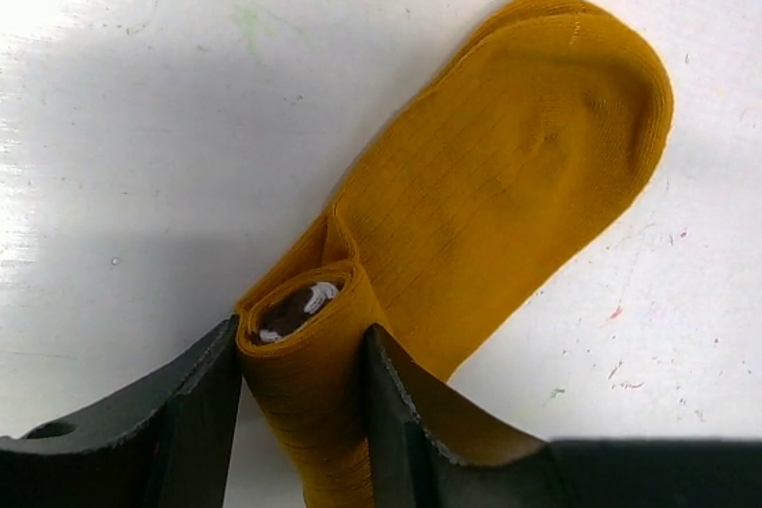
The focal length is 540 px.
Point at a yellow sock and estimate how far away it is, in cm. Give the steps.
Location: (534, 138)
Endpoints: (293, 462), (601, 9)
Span in pixels = sqrt((601 - 293)**2 + (462 - 9)**2) = 548 px
Physical span ~ 15.8 cm
Depth = focal length * physical span / span in pixels = 540 * 15.8 / 548 = 15.6 cm
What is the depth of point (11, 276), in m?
0.127
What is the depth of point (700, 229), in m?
0.215
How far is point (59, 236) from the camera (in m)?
0.129
